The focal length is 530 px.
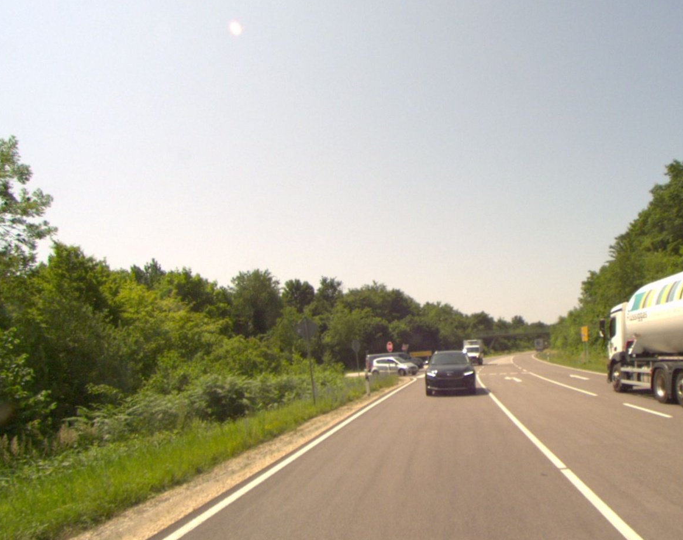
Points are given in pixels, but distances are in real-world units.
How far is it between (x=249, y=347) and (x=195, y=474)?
1678 centimetres

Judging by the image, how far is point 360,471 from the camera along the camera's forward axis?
7.50 meters

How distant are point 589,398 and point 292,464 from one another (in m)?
11.9

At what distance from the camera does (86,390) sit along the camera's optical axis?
17408mm

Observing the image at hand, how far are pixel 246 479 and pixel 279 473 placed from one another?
22.0 inches

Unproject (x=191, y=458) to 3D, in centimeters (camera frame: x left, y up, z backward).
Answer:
(244, -320, -916)

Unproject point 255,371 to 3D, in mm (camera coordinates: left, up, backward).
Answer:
(3829, -4894, -26035)

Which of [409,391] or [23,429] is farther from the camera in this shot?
[409,391]

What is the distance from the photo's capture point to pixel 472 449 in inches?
337

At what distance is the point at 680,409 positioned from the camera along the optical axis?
12086 mm

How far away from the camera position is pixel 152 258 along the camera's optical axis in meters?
71.7

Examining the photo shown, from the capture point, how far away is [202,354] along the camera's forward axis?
78.9ft

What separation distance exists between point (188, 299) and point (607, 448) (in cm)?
3028

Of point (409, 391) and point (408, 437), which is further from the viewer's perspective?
point (409, 391)

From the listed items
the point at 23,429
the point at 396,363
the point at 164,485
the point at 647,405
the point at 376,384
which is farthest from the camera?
the point at 396,363

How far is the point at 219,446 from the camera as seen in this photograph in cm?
1016

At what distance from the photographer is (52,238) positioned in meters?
21.6

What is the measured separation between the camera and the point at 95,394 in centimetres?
1478

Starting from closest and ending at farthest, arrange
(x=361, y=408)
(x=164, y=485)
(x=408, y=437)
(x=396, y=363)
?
(x=164, y=485)
(x=408, y=437)
(x=361, y=408)
(x=396, y=363)

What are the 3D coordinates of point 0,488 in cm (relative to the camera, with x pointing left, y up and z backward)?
(478, -320, -827)

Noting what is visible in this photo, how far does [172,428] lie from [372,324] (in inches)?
2431

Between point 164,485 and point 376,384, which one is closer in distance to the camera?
point 164,485

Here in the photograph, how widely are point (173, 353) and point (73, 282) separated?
404 cm
